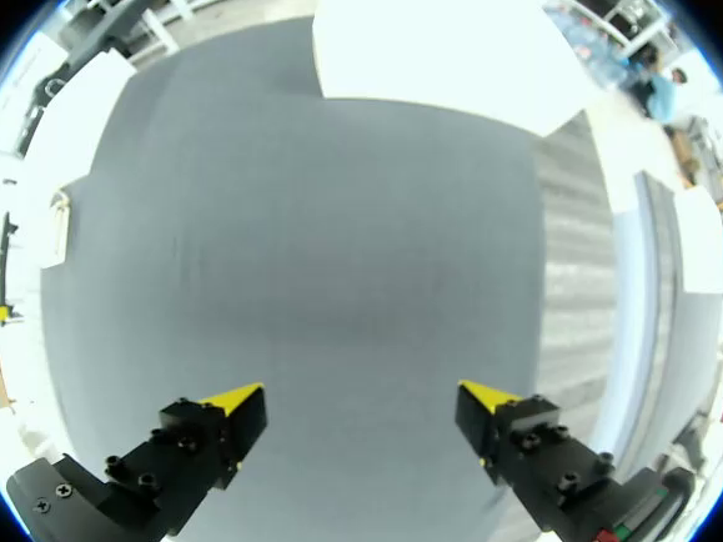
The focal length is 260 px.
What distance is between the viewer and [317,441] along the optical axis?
0.309 m

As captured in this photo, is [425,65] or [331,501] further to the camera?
[331,501]

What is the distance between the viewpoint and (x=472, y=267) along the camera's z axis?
1.071 feet

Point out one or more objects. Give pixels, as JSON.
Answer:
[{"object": "bag", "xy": [60, 229]}]

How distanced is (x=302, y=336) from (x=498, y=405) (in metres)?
0.272

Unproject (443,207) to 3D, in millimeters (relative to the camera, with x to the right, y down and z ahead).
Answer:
(108, -84, 331)

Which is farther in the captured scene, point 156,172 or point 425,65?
point 156,172

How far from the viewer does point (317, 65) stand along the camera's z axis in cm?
27.7

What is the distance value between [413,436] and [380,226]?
28.7 cm

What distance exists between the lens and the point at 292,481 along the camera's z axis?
302 mm

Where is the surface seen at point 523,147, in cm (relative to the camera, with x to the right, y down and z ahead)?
(26.3, -20.5, 34.1)

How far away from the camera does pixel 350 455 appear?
1.008 feet

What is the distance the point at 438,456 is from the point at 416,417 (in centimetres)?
8.4

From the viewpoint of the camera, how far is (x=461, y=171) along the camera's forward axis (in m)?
0.336

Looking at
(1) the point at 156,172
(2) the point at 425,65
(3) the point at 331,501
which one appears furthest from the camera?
(1) the point at 156,172

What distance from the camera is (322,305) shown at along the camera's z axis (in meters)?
0.321

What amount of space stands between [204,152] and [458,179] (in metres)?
0.383

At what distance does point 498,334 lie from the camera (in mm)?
321
